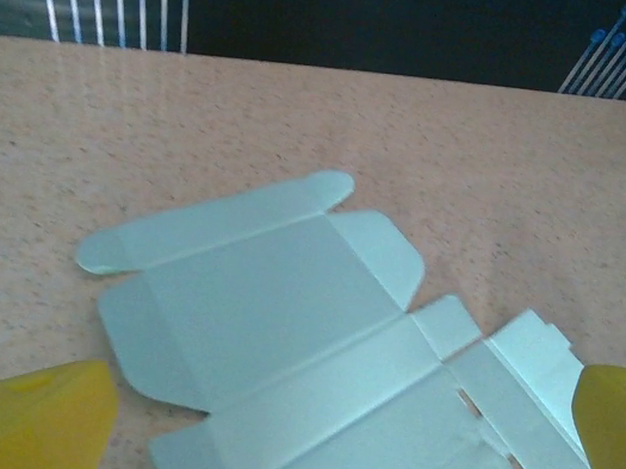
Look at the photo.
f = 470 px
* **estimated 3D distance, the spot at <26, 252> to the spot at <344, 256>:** 20.3 centimeters
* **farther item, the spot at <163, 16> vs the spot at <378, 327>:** the spot at <163, 16>
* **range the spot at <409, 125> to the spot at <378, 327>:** 24.8 centimeters
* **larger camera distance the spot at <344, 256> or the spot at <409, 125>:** the spot at <409, 125>
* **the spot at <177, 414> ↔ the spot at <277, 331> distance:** 7.4 centimeters
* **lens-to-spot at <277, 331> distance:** 29.1 centimeters
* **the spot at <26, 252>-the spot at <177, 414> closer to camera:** the spot at <177, 414>
